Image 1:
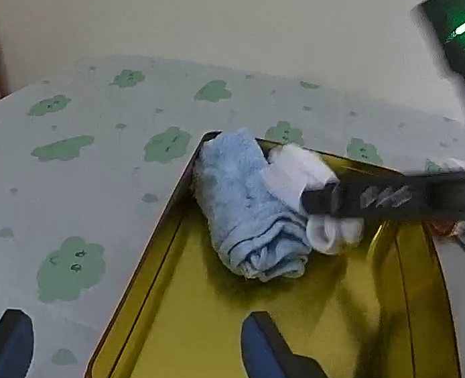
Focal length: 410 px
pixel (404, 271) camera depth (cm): 27
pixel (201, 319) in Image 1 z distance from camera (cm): 25
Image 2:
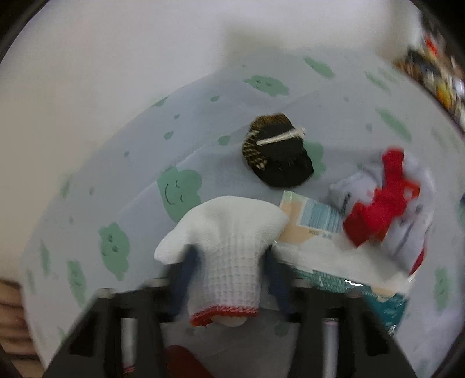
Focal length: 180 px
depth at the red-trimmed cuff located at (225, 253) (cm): 11
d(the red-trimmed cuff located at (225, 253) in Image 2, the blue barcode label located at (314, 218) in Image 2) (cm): 7
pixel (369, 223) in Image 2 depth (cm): 8
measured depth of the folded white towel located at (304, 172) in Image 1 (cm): 28
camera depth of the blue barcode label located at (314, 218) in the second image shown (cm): 13
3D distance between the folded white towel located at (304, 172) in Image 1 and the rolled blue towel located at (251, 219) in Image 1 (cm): 5
